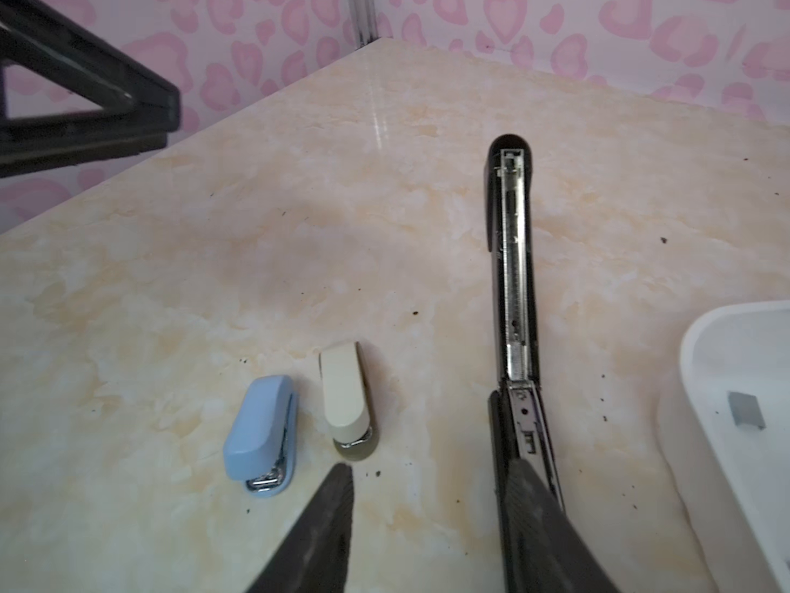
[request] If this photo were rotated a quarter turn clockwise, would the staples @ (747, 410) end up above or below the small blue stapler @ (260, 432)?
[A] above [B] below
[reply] [B] below
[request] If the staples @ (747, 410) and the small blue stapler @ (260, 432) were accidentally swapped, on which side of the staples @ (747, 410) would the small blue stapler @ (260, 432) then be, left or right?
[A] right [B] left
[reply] [A] right
